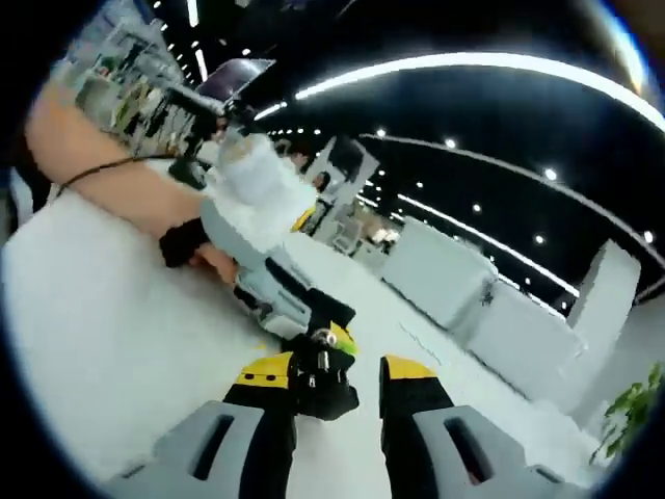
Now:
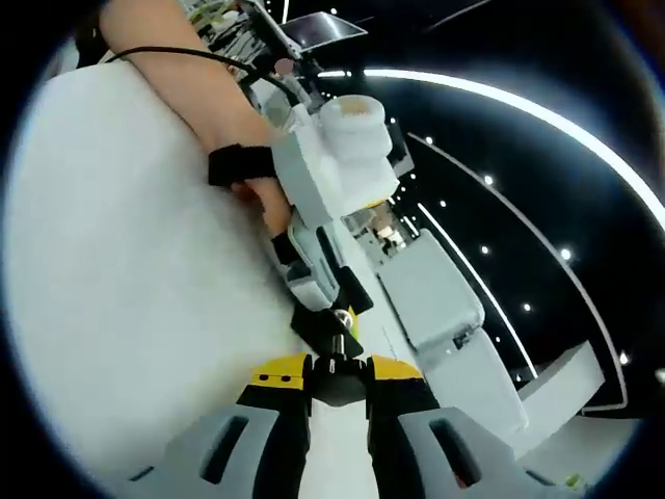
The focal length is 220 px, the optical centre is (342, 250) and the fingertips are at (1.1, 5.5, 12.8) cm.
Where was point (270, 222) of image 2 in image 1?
[225, 278]
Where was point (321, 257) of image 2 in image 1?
[279, 289]
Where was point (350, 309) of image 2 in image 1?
[333, 324]
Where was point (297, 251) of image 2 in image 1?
[250, 293]
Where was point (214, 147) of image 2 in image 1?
[160, 235]
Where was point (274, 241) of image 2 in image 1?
[235, 292]
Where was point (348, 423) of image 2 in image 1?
[358, 427]
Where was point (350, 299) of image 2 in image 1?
[329, 316]
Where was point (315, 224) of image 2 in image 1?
[256, 264]
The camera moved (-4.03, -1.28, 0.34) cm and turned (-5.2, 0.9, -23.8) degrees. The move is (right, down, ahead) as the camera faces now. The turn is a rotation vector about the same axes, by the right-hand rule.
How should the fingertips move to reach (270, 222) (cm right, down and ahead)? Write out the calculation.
Match in image 1: (225, 278)
Lens distortion: too large to triangulate
Depth ≈ 14.7 cm
Right of the camera ≈ -5.0 cm
Down from the camera ≈ -1.9 cm
From the fingertips = (right, down, depth) - fingertips = (-5.0, -1.9, 14.7) - (1.1, 5.5, 12.8) = (-6.1, -7.4, 1.9) cm
Is that point where the fingertips would close? no
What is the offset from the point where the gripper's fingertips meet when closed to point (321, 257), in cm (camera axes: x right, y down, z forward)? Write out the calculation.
Match in image 1: (279, 289)
Lens distortion: small
Without the rotation = (279, 289) rotated by (5.2, -0.9, 23.8) degrees = (269, 240)
Shift in x = 269 - 321 = -52 px
Pixels from centre = 269 - 342 = -73 px
Depth = (focal length × move right - pixels from centre × move ahead) / shift = (220 × (-4.03) - (-73) × 0.34) / (-52) = (-886.6 - (-24.82)) / (-52) = -861.78 / (-52) = 16.6 cm
Right of the camera = (x - centre x) × depth / focal length = (321 - 342) × 16.6 / 220 = -1.6 cm
Down from the camera = (y - centre y) × depth / focal length = (257 - 250) × 16.6 / 220 = 0.5 cm
From the fingertips = (right, down, depth) - fingertips = (-1.6, 0.5, 16.6) - (1.1, 5.5, 12.8) = (-2.7, -5.0, 3.8) cm
Is that point where the fingertips would close? no
